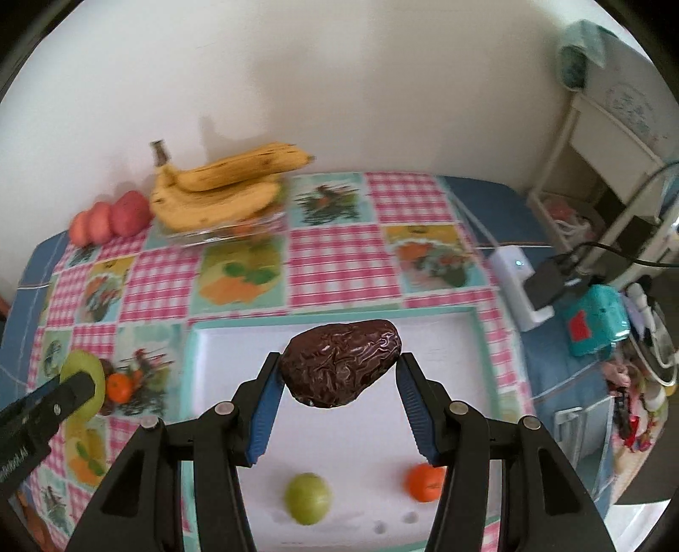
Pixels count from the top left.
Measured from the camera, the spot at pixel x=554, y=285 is 21.4 centimeters away.
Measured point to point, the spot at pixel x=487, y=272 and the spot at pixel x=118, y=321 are 49.7 centimeters apart.
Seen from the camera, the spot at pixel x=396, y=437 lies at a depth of 20.9 centimeters.
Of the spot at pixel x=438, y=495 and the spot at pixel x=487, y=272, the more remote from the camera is the spot at pixel x=487, y=272.
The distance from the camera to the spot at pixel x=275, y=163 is 27.4 centimeters.
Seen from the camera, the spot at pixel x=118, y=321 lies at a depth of 25.6 centimeters.
